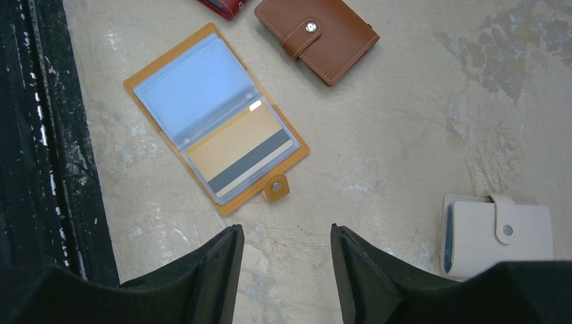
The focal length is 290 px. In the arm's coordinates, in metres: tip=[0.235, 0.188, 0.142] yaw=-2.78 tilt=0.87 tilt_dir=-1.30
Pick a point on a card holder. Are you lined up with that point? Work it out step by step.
Card holder: pixel (203, 100)
Going straight down, the gripper lands at: (272, 222)
Gap right in the image ≈ -0.065 m
Gap up in the image ≈ 0.112 m
Image right, in the arm's axes = (cos(yaw), sin(yaw)) = (cos(-2.78), sin(-2.78)) = (-0.935, -0.354)
Image up, in the arm's axes = (-sin(yaw), cos(yaw)) = (0.354, -0.935)
Move = gap right × image right + gap up × image up = -0.065 × (-0.935, -0.354) + 0.112 × (0.354, -0.935) = (0.100, -0.082) m
Goal = tip + move = (0.235, 0.188) + (0.100, -0.082) = (0.335, 0.106) m
Length of the move = √(0.100² + (-0.082)²) = 0.129 m
Lined up (within 0.02 m)? 0.129 ≥ 0.02, so no
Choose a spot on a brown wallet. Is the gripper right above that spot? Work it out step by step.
Brown wallet: pixel (322, 32)
Going straight down, the gripper lands at: (272, 222)
Gap right in the image ≈ 0.046 m
Gap up in the image ≈ 0.179 m
Image right, in the arm's axes = (cos(yaw), sin(yaw)) = (cos(-2.78), sin(-2.78)) = (-0.935, -0.354)
Image up, in the arm's axes = (-sin(yaw), cos(yaw)) = (0.354, -0.935)
Move = gap right × image right + gap up × image up = 0.046 × (-0.935, -0.354) + 0.179 × (0.354, -0.935) = (0.020, -0.184) m
Goal = tip + move = (0.235, 0.188) + (0.020, -0.184) = (0.255, 0.004) m
Length of the move = √(0.020² + (-0.184)²) = 0.185 m
Lined up (within 0.02 m)? 0.185 ≥ 0.02, so no
